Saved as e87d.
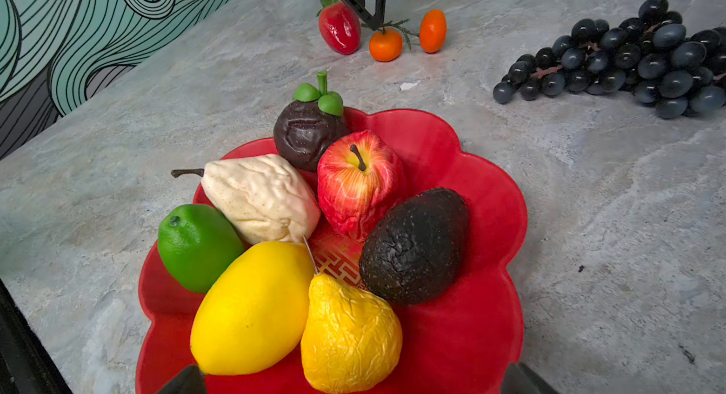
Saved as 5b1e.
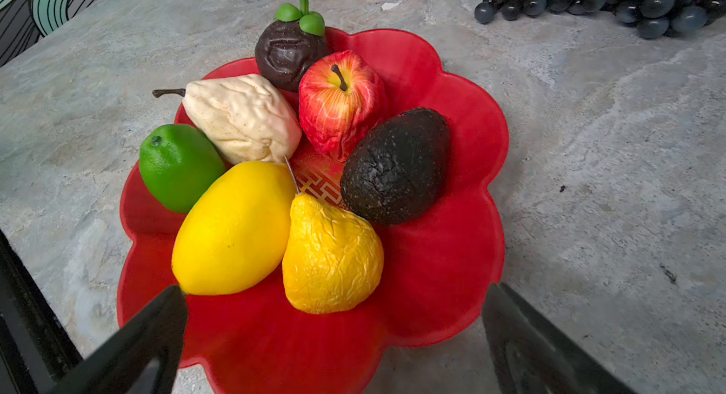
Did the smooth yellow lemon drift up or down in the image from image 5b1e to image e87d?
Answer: down
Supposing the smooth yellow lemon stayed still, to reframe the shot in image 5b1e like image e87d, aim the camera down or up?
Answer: up
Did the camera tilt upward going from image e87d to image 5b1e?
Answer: no
